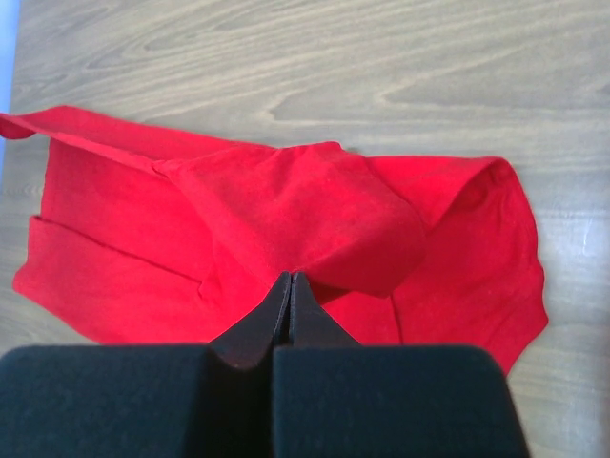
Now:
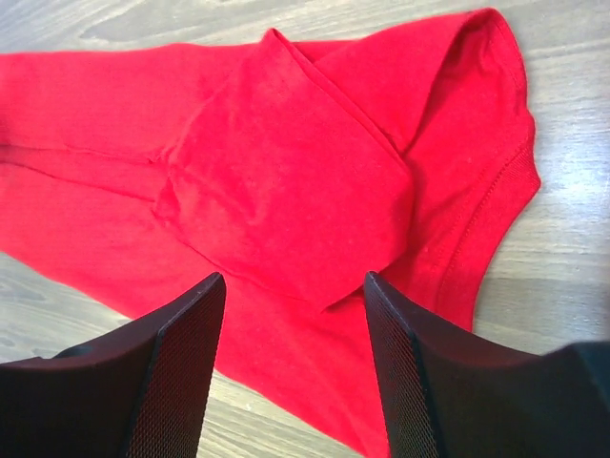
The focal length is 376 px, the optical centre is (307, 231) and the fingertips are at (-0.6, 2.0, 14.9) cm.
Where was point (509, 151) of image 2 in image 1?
[523, 292]
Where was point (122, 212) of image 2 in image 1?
[166, 286]
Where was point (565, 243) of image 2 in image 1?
[567, 372]
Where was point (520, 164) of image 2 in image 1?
[532, 305]
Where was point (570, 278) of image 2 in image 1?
[572, 402]
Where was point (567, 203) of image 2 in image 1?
[570, 337]
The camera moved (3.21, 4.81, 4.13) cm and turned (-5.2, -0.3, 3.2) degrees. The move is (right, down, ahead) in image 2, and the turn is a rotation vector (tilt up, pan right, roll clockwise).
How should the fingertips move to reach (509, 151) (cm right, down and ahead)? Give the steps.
In image 1: (523, 292)
Lens distortion: small
Without the rotation = (523, 292) rotated by (5.2, 0.3, -3.2) degrees = (526, 245)
Disparity in y = 245 - 151 = 94 px
Pixels from centre = 245 - 231 = 14 px
Depth = (focal length * move down - pixels from centre * move ahead) / disparity = (376 * 4.81 - 14 * 4.13) / 94 = (1808.56 - 57.82) / 94 = 1750.74 / 94 = 18.6 cm
Right of the camera = (x - centre x) * depth / focal length = (509 - 307) * 18.6 / 376 = 10.0 cm
Down from the camera = (y - centre y) * depth / focal length = (151 - 231) * 18.6 / 376 = -4.0 cm
Offset = (right, down, depth) - fingertips = (10.0, -4.0, 18.6) - (-0.6, 2.0, 14.9) = (10.6, -6.0, 3.7) cm
Between the fingers? no
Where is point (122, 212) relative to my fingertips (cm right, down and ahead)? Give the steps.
In image 1: (166, 286)
Lens distortion: small
Without the rotation = (166, 286) rotated by (5.2, 0.3, -3.2) degrees = (172, 259)
Disparity in x = 172 - 122 = 50 px
Pixels from centre = 172 - 307 = -135 px
Depth = (focal length * move right - pixels from centre * move ahead) / disparity = (376 * 3.21 - (-135) * 4.13) / 50 = (1206.96 - (-557.55)) / 50 = 1764.51 / 50 = 35.3 cm
Right of the camera ≈ -17.6 cm
Down from the camera ≈ -1.8 cm
Offset = (right, down, depth) - fingertips = (-17.6, -1.8, 35.3) - (-0.6, 2.0, 14.9) = (-17.0, -3.8, 20.4) cm
Between the fingers? no
